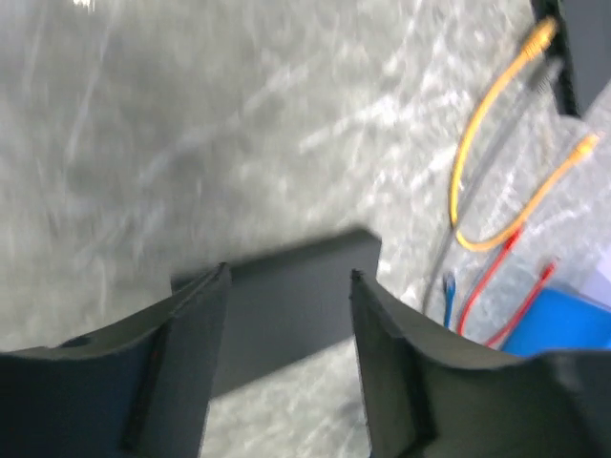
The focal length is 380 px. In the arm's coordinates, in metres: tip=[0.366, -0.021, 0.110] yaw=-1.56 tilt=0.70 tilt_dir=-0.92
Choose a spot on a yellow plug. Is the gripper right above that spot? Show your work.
Yellow plug: pixel (539, 40)
Where the gripper would land: (201, 194)
Gap right in the image ≈ 0.291 m
Gap up in the image ≈ 0.083 m
Image right, in the arm's axes = (cos(yaw), sin(yaw)) = (cos(-1.56), sin(-1.56)) = (0.011, -1.000)
Image up, in the arm's axes = (-sin(yaw), cos(yaw)) = (1.000, 0.011)
Move = gap right × image right + gap up × image up = 0.291 × (0.011, -1.000) + 0.083 × (1.000, 0.011) = (0.086, -0.290) m
New position = tip + move = (0.366, -0.021) + (0.086, -0.290) = (0.452, -0.311) m
Distance to move = √(0.086² + (-0.290)²) = 0.302 m
Lined up (within 0.02 m)? 0.302 ≥ 0.02, so no
